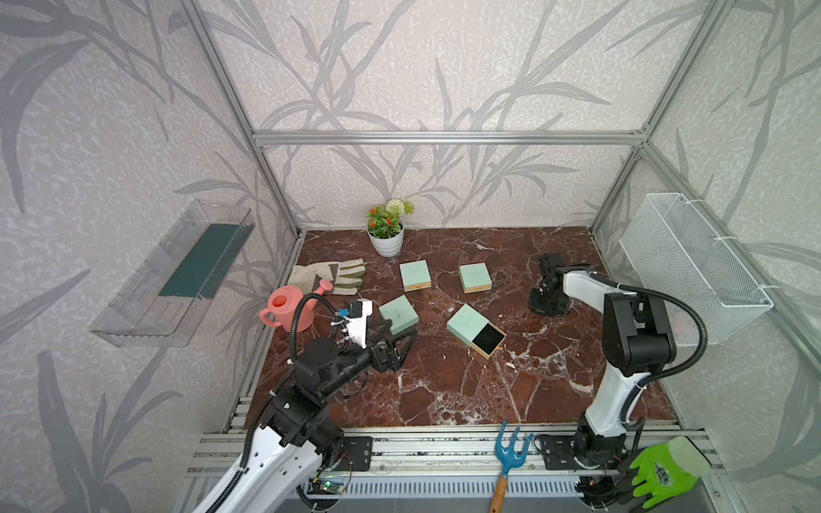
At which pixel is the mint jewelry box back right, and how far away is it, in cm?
(475, 278), 105.5 cm
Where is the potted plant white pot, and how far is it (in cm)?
(392, 246), 109.5 cm
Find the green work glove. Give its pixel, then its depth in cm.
(668, 470), 71.5 cm
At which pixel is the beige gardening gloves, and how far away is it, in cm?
(346, 276), 107.6 cm
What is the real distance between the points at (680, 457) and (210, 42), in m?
1.494
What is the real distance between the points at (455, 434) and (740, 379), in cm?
65.2
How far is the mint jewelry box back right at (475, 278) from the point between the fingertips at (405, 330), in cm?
43.1
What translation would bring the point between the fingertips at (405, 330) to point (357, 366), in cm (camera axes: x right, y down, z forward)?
-8.2, 4.7, -9.0
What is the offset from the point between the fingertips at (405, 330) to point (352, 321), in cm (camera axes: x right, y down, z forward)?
-9.3, -3.7, -8.6
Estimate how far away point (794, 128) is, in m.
0.593
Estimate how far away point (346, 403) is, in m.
0.832
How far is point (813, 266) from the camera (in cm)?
56.3
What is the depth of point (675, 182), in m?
0.834
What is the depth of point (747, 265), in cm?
64.8
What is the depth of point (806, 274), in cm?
57.4
